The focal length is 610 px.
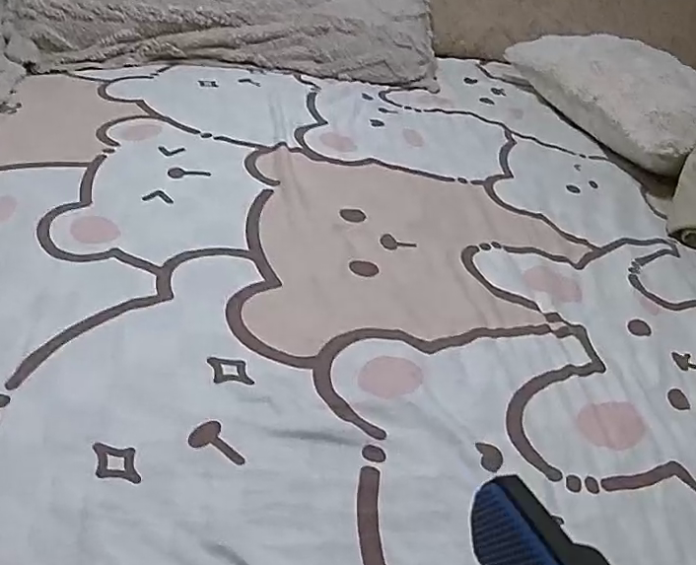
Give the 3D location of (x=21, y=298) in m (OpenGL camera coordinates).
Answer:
(-0.237, -0.010, -0.396)

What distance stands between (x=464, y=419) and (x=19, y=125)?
570mm

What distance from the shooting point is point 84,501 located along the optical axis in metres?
0.279

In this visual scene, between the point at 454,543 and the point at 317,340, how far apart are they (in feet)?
0.559

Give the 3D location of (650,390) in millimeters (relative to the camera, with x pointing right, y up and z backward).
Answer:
(244, -80, -434)

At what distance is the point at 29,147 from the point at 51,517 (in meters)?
0.452

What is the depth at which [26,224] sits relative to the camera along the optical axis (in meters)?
0.467

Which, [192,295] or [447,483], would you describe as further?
[192,295]

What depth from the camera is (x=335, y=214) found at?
55.4 centimetres

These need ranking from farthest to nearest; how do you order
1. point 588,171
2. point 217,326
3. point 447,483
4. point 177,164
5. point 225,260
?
point 588,171 > point 177,164 > point 225,260 > point 217,326 > point 447,483

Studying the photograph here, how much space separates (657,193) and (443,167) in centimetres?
32.4

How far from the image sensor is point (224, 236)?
1.638ft

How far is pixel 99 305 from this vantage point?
1.331ft

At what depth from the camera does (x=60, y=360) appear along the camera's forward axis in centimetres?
35.6

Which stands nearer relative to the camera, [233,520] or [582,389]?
[233,520]

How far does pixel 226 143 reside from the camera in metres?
0.634

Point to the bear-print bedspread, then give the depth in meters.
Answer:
(221, 324), 0.410 meters

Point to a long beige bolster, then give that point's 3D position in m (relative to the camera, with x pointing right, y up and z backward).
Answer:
[615,19], at (0.581, 0.536, -1.091)

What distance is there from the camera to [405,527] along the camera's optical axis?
30.6 centimetres
